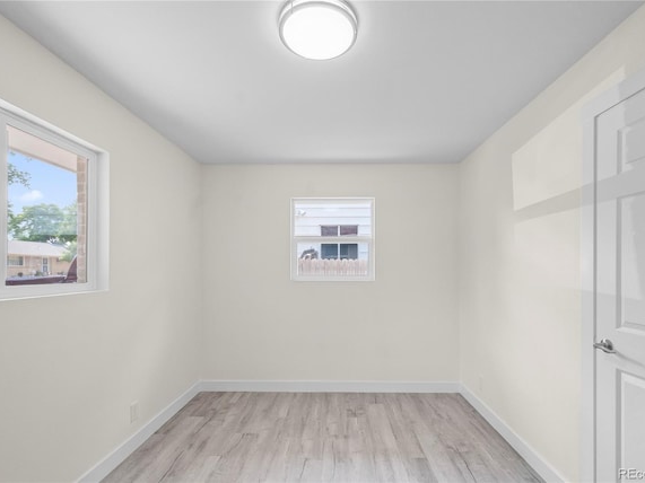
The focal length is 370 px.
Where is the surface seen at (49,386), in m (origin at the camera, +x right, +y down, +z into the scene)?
(-1.45, 0.77, 2.00)

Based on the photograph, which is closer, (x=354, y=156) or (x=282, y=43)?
(x=282, y=43)

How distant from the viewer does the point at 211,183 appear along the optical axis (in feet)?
13.8

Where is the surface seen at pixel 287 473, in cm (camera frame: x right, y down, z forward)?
(-23, 155, 248)

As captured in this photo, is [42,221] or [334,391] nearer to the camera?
[42,221]

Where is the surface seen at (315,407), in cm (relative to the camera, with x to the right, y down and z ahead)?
(-6, 162, 359)

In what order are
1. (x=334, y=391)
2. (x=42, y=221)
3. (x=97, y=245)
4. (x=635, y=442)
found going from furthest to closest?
1. (x=334, y=391)
2. (x=97, y=245)
3. (x=42, y=221)
4. (x=635, y=442)

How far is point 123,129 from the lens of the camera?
105 inches

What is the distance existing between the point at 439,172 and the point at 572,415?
2.70m

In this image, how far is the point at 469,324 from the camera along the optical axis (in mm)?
3783

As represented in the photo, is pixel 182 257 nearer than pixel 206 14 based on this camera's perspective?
No

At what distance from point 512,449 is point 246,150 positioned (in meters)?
3.41

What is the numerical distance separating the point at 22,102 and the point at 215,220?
94.8 inches

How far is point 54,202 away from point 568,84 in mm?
3086

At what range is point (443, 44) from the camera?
1876mm

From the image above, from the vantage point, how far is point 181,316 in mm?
3628

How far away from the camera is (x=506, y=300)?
294 cm

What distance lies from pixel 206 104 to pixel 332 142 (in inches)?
47.7

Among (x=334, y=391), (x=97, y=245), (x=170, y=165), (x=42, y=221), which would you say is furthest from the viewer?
(x=334, y=391)

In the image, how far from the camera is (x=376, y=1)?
1.57 m

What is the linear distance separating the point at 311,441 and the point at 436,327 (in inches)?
74.4

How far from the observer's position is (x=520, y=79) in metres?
2.24

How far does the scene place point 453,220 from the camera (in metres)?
4.11
